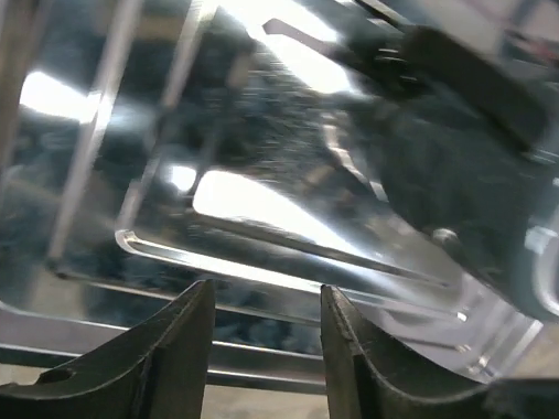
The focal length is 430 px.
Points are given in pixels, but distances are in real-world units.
**Say how far the point at [384, 352] is from the point at [527, 96]. A rough figure will do.**
Approximately 9cm

**Say how far the point at [517, 126] is from the point at [550, 346]. A rough figure will do.**
Approximately 27cm

**Say how far the point at [369, 200] is from the point at [293, 156]. A rough figure will do.**
Approximately 5cm

**How far from the camera would you say the point at [369, 200] is? A rough figure will do.**
Approximately 21cm

**Tell me the distance from the viewpoint to the point at [298, 335]. A rough figure will do.**
Approximately 24cm

**8cm: is the point at [293, 156] farther than that from the camera? Answer yes or no.**
Yes

**How far does the point at [527, 96] lie from the point of view of this shot? A rough figure will do.**
Approximately 13cm

